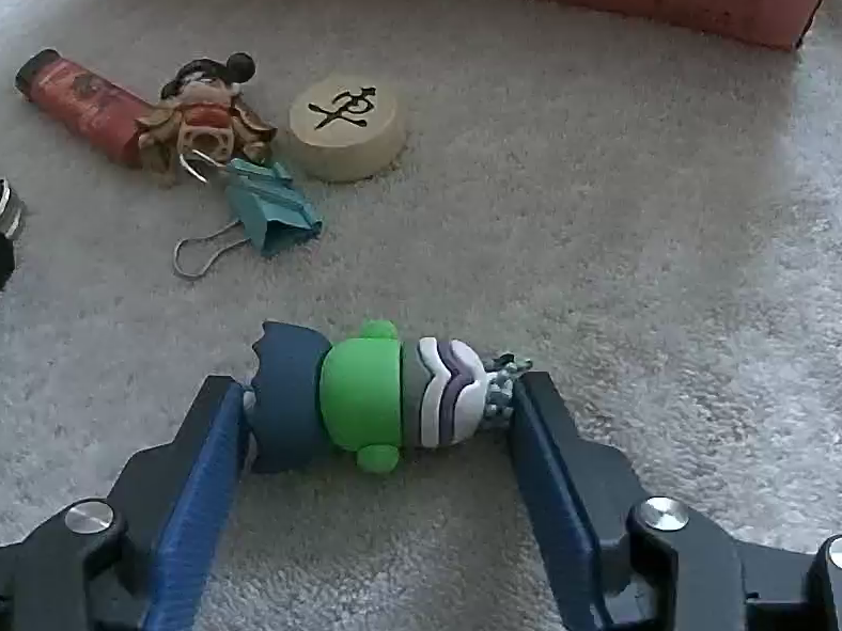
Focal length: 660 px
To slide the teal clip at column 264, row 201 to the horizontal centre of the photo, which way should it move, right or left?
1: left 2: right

2

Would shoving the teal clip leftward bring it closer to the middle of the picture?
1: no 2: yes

1

